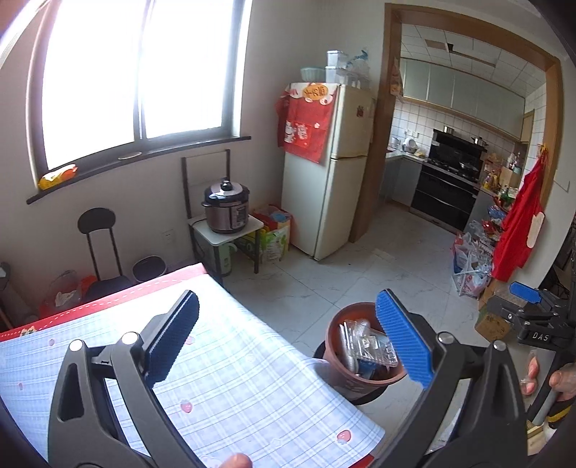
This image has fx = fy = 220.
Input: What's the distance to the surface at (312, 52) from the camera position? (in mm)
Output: Around 1467 mm.
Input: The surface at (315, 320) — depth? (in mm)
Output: The camera is 1329 mm from the surface at (315, 320).
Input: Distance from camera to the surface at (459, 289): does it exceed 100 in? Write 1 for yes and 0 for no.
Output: 0
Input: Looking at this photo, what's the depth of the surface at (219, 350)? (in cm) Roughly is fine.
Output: I'd say 41 cm.
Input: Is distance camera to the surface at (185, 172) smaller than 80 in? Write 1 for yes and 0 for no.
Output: 1
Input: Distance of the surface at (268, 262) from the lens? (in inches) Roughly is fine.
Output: 70 in or so.
